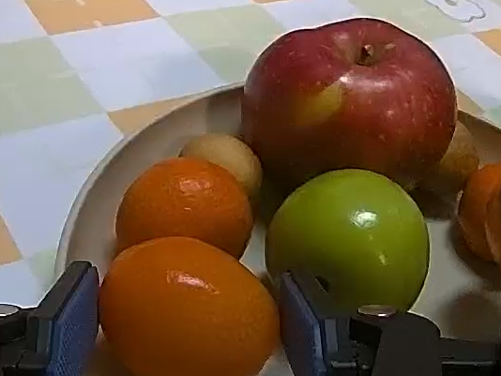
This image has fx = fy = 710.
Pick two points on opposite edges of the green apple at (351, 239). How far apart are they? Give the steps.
Physical size ≈ 4.4 cm
Endpoints: (265, 239), (429, 239)
Size in the image = 429 - 265 = 164 px
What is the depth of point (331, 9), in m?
0.356
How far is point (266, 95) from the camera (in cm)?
21.1
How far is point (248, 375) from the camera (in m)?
0.144
